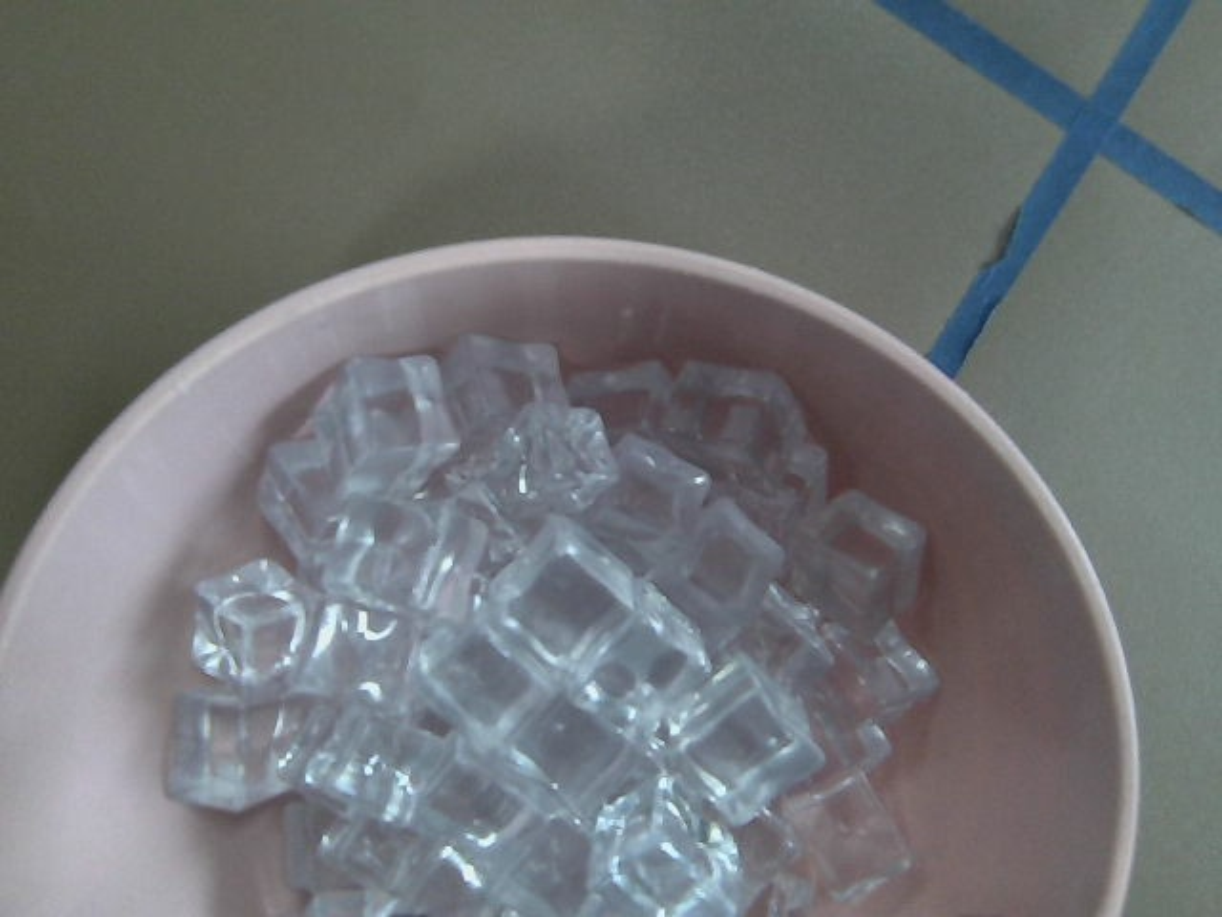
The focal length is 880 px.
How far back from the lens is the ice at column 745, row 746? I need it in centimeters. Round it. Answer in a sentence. From the lens, the ice at column 745, row 746 is about 19 centimeters away.
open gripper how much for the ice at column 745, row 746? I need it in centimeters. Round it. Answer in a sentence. Width-wise, the ice at column 745, row 746 comes in at 3 centimeters.
